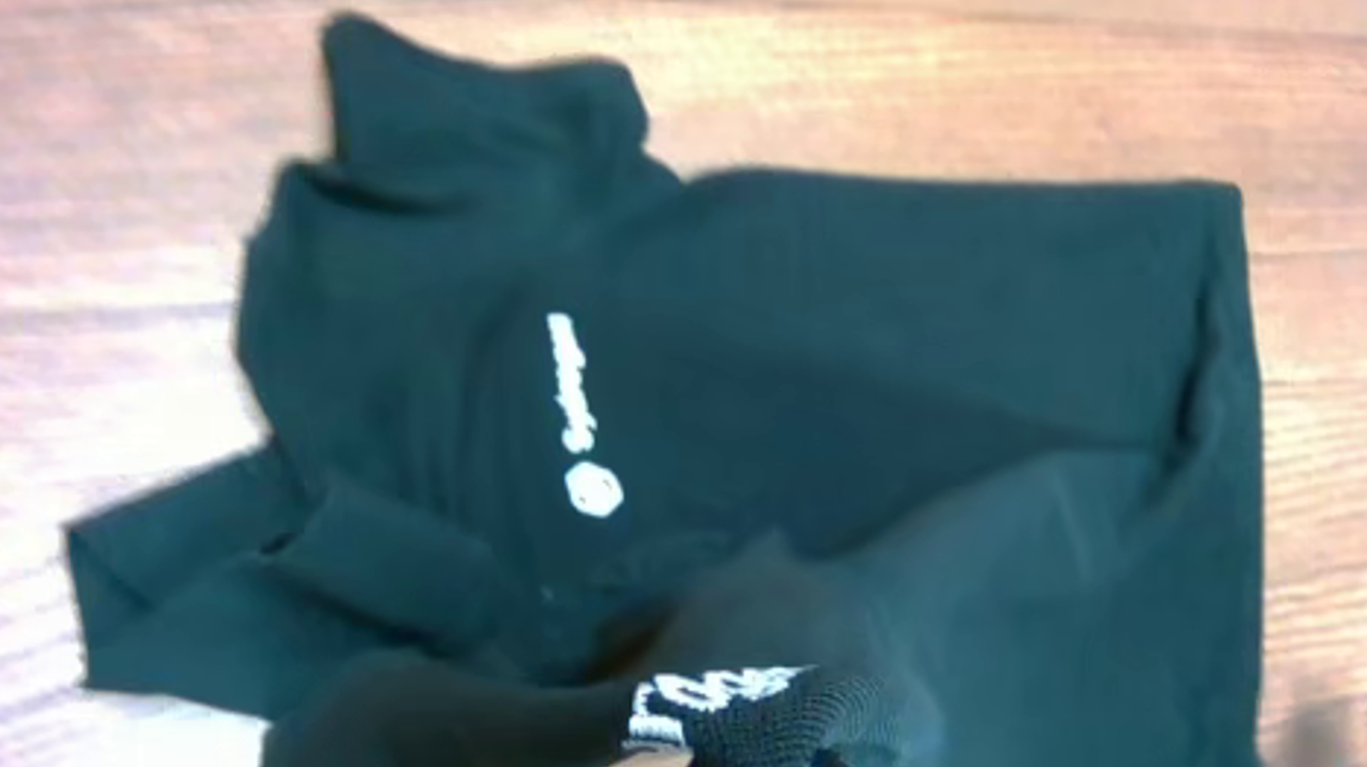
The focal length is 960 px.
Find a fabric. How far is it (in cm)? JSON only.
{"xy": [750, 420], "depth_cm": 46.1}
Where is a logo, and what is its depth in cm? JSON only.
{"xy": [592, 490], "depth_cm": 42.6}
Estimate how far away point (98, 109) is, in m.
0.40
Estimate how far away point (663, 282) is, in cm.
46.5
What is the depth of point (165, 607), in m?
0.35
